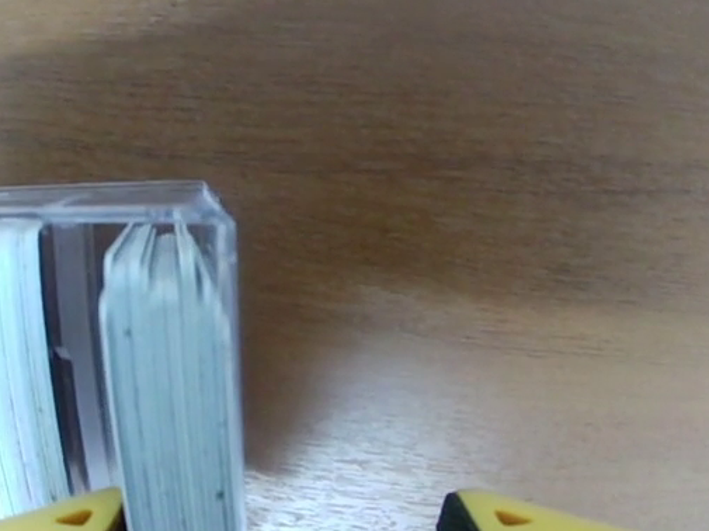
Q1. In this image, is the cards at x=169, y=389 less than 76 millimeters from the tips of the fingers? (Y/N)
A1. Y

